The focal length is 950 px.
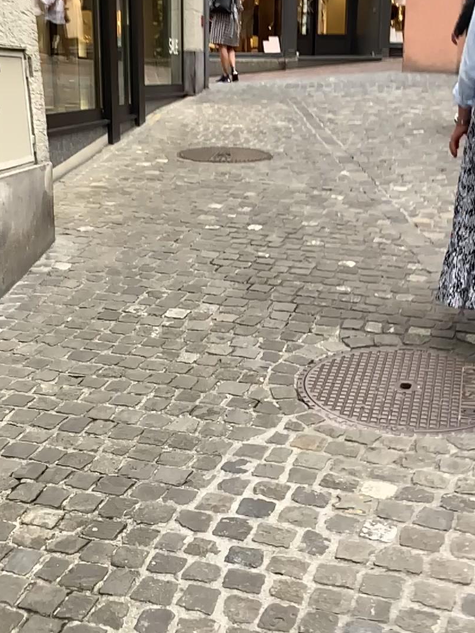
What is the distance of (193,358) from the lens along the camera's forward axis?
3.45 m

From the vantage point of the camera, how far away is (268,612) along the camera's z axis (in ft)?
6.92

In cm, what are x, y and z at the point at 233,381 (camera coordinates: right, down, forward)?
(-2, 22, 327)

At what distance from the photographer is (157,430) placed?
294 cm

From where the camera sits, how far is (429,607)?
211 centimetres

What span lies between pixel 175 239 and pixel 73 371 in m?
1.67

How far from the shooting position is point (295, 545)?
2339 mm

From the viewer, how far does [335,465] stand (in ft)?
8.88

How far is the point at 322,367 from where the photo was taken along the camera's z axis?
3374 millimetres

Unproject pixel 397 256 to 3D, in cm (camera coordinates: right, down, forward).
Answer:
(78, -29, 468)

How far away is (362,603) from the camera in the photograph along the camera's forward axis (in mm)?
2129

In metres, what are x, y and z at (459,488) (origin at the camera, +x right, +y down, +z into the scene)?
(0.60, 0.46, 2.59)

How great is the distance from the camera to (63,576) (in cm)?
224
